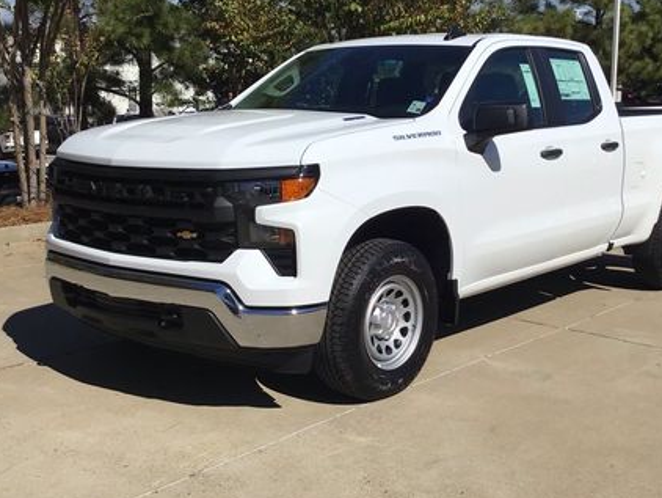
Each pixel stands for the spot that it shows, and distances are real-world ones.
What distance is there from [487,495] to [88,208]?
2.51 m

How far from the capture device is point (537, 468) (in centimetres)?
401

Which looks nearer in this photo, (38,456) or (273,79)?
(38,456)

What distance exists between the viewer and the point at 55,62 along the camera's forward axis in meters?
14.6

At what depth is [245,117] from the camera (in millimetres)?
5274

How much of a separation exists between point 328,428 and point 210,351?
0.69m

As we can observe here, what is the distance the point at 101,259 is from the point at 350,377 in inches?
54.9

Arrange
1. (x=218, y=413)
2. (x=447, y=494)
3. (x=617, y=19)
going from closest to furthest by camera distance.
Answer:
1. (x=447, y=494)
2. (x=218, y=413)
3. (x=617, y=19)

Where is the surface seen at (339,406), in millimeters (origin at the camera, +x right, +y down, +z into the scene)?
(47, 828, 4815)

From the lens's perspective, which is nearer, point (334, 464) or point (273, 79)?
point (334, 464)

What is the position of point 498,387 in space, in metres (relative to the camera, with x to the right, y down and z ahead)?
(0.94, 0.77, 5.05)

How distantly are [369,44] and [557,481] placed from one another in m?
3.22

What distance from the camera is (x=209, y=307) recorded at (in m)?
4.26

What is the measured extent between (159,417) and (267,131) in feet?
5.08

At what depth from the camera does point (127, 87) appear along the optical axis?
2053cm

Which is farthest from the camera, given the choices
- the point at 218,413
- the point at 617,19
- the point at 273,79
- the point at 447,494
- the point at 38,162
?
the point at 617,19

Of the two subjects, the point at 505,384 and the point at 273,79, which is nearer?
the point at 505,384

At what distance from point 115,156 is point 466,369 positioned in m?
2.33

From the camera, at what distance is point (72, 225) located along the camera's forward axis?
5050mm

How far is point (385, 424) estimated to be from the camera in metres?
4.53

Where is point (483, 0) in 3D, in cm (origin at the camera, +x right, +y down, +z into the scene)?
(300, -486, 1763)

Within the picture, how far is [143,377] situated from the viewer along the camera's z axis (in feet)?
17.5

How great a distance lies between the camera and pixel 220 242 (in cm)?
430
